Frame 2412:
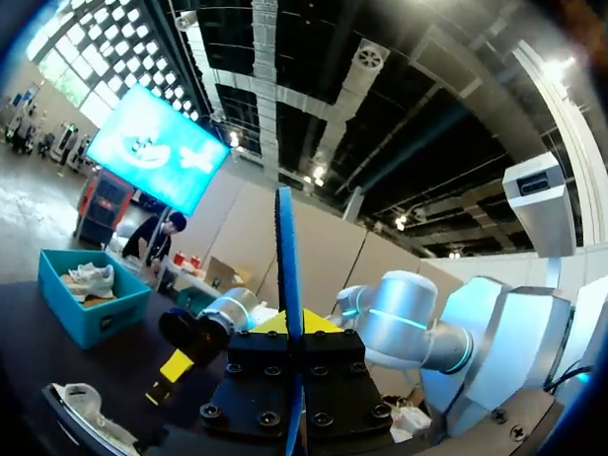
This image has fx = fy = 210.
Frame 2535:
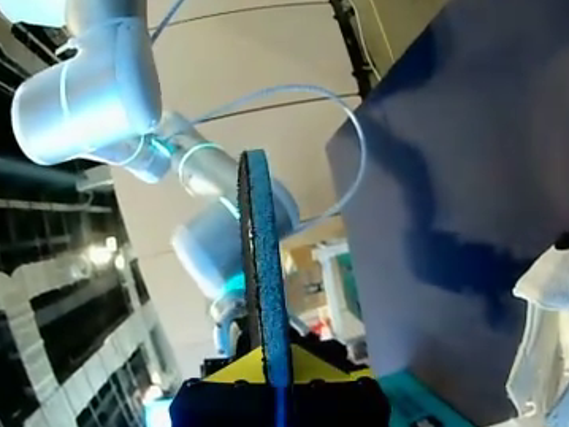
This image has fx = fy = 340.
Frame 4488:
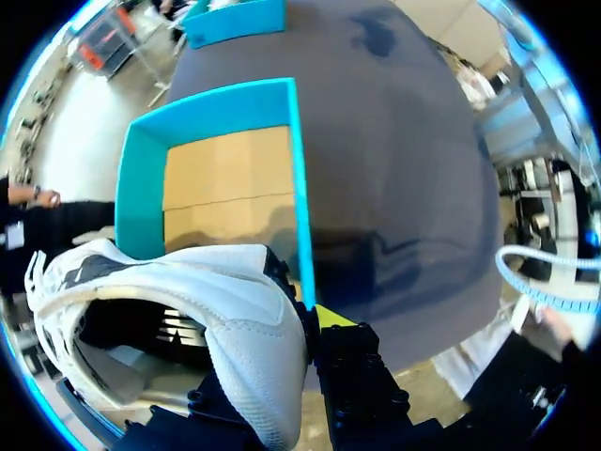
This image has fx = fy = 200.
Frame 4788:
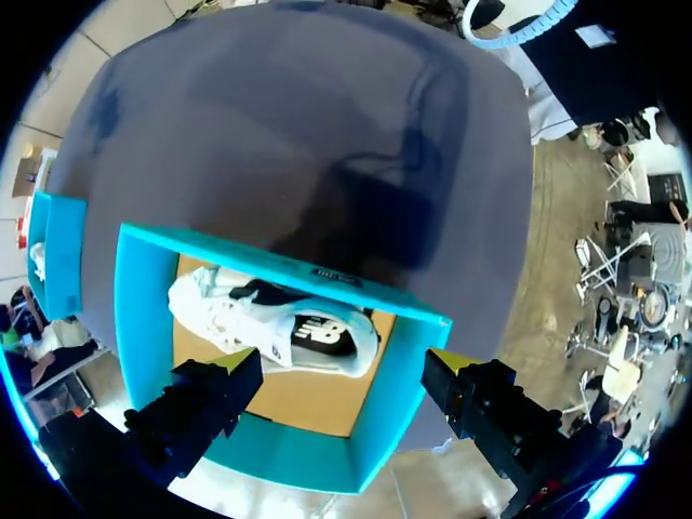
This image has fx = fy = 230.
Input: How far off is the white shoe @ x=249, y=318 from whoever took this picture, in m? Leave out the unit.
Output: 0.22
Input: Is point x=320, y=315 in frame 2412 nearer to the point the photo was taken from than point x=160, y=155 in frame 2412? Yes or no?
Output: No
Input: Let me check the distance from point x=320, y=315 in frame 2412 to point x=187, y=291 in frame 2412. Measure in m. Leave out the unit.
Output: 1.39
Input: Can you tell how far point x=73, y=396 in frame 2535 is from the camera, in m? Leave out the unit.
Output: 4.86
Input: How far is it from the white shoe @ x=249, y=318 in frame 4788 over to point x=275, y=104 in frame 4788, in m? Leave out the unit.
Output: 0.33
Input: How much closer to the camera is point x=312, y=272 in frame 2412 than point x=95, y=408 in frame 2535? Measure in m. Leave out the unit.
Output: 3.25
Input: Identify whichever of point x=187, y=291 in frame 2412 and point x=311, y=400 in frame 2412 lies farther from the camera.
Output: point x=187, y=291 in frame 2412
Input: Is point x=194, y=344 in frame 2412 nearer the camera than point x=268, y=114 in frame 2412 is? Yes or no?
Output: Yes
